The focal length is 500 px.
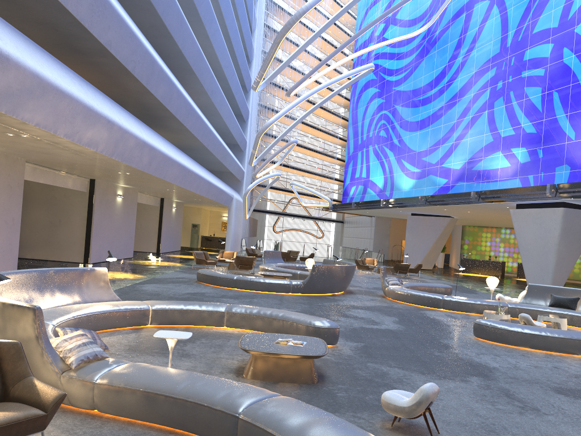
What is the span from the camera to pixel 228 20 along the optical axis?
29.3m

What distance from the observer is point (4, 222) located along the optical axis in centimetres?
1411

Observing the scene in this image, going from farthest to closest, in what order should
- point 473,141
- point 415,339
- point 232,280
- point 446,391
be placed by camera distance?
point 473,141, point 232,280, point 415,339, point 446,391

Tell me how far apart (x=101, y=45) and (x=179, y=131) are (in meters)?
12.1

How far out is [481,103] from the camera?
27.8m

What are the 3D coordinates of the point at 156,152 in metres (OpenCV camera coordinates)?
(-4.28, -2.63, 16.09)

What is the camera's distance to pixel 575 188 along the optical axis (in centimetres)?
1954

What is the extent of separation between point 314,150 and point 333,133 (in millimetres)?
4877

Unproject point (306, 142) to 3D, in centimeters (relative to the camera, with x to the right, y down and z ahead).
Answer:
(175, -1043, 5642)

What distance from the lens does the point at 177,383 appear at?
4.63 metres

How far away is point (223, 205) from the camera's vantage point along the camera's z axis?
35.6m

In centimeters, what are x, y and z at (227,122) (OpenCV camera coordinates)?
(-407, -725, 3232)

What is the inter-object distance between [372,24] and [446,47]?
29.0 ft

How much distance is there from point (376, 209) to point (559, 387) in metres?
32.3

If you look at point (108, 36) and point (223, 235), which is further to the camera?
point (223, 235)

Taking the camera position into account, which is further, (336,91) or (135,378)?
(336,91)

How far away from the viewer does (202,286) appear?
51.1 ft

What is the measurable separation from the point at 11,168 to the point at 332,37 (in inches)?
2042

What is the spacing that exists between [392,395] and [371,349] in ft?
11.6

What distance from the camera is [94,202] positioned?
66.7 feet

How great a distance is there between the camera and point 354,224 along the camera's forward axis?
58850 millimetres

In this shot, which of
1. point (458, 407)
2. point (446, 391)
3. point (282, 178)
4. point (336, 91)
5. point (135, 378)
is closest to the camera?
point (135, 378)

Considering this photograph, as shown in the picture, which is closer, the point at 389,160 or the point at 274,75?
the point at 274,75
